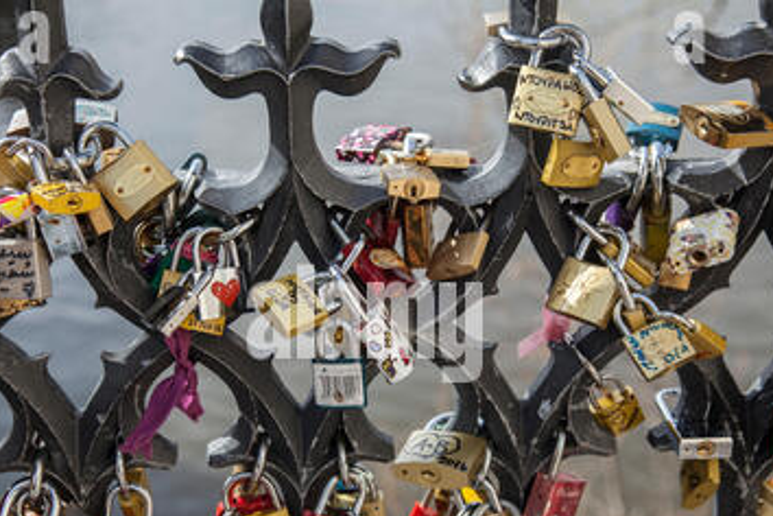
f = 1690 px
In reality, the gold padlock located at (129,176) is 3.5 centimeters wide.
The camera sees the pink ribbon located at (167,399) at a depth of 92.0 centimeters.
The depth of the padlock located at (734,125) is 89.1 centimeters.
